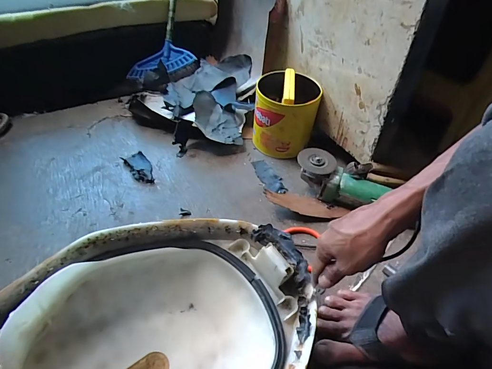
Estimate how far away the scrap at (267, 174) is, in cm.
75.3
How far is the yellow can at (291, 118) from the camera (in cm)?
79.2
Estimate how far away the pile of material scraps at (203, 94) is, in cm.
88.7
